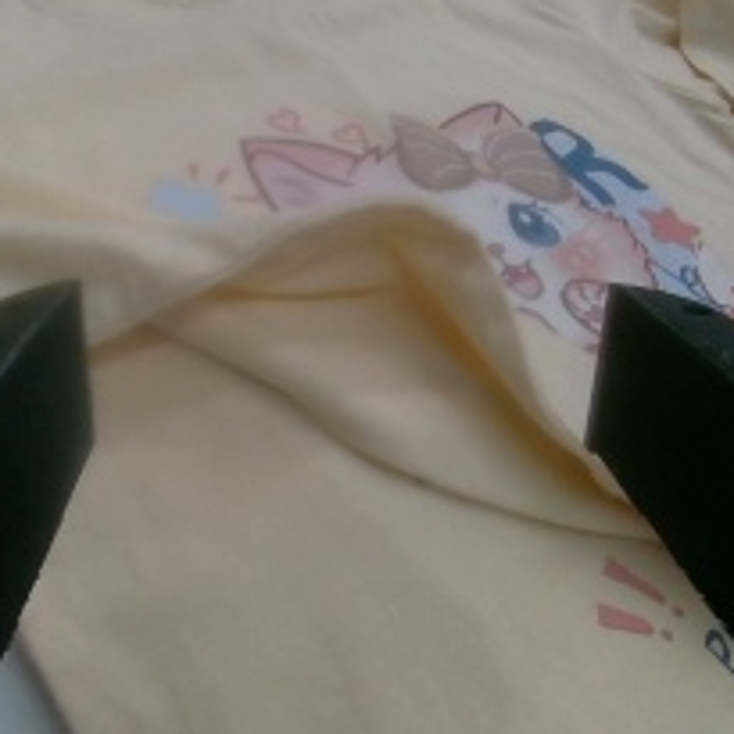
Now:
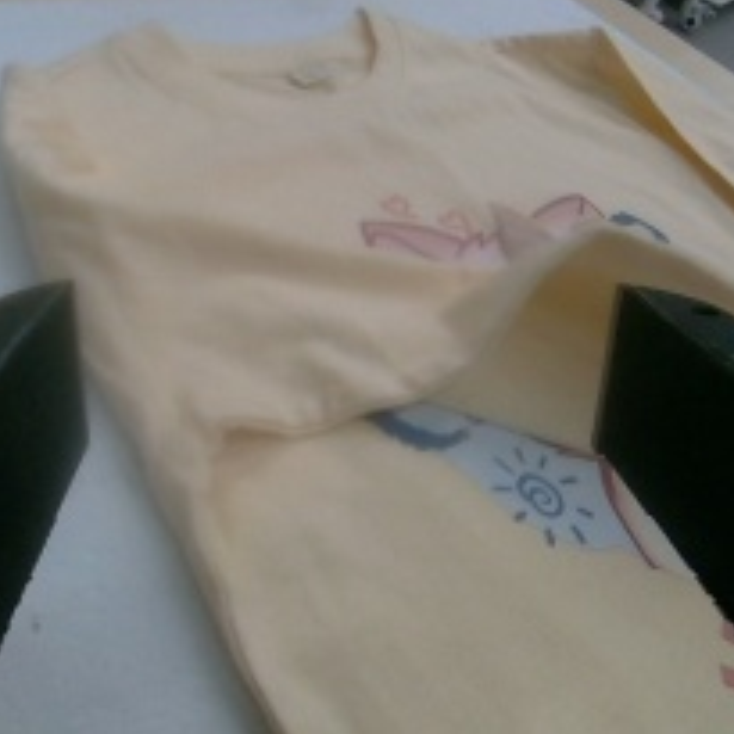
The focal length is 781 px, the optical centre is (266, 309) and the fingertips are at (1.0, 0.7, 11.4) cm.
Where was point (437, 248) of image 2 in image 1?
[327, 165]
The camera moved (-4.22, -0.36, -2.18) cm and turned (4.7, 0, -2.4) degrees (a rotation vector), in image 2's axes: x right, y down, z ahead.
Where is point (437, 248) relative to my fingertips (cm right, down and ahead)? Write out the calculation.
In image 1: (327, 165)
Lens distortion: small
Corrected for the turn = (327, 165) rotated by (-4.7, 0, 2.4) degrees = (331, 233)
Shift in x = 331 − 437 = -106 px
Pixels from centre = 331 − 266 = 65 px
Depth = (focal length × move right − pixels from centre × move ahead) ÷ shift = (781 × (-4.22) − 65 × (-2.18)) ÷ (-106) = (-3295.82 − (-141.7)) ÷ (-106) = -3154.12 ÷ (-106) = 29.8 cm
Right of the camera = (x − centre x) × depth ÷ focal length = (437 − 266) × 29.8 ÷ 781 = 6.5 cm
Down from the camera = (y − centre y) × depth ÷ focal length = (248 − 309) × 29.8 ÷ 781 = -2.3 cm
From the fingertips = (right, down, depth) − fingertips = (6.5, -2.3, 29.8) − (1.0, 0.7, 11.4) = (5.5, -3.0, 18.4) cm
If I closed now, would that point be between the fingertips? no
